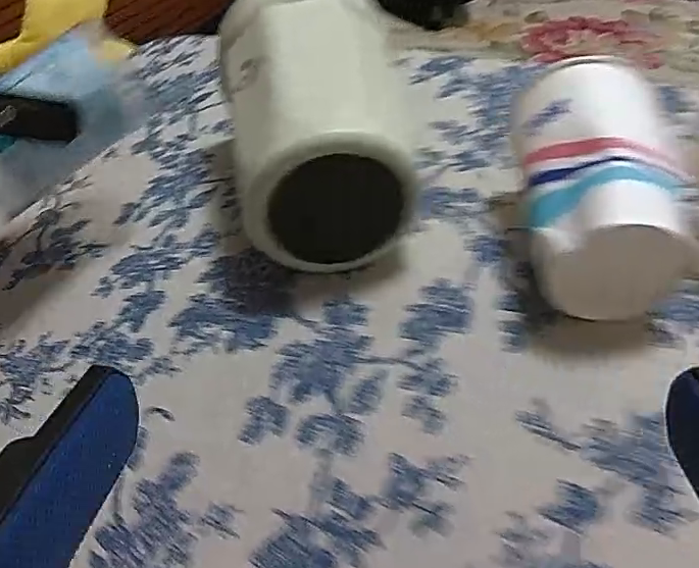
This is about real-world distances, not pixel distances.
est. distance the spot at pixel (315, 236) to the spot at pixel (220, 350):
2.2 inches
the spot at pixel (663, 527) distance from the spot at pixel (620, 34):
43.1 inches
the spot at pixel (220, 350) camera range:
9.1 inches
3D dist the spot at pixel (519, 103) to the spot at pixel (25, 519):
9.0 inches
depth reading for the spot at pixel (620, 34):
40.2 inches
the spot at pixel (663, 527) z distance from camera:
6.1 inches
